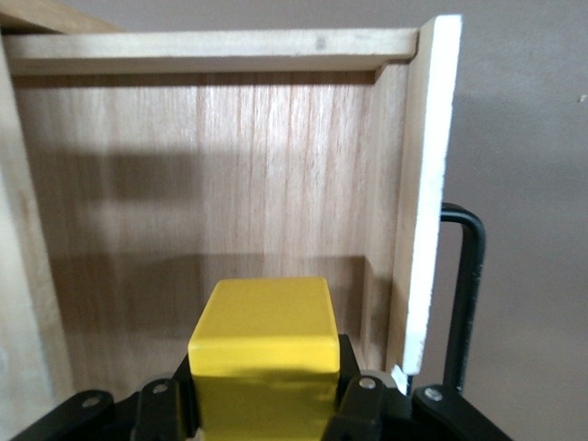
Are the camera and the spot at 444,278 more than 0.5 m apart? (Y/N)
N
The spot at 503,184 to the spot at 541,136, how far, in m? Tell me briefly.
Approximately 0.047 m.
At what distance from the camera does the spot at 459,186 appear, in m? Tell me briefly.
Roughly 0.309 m.
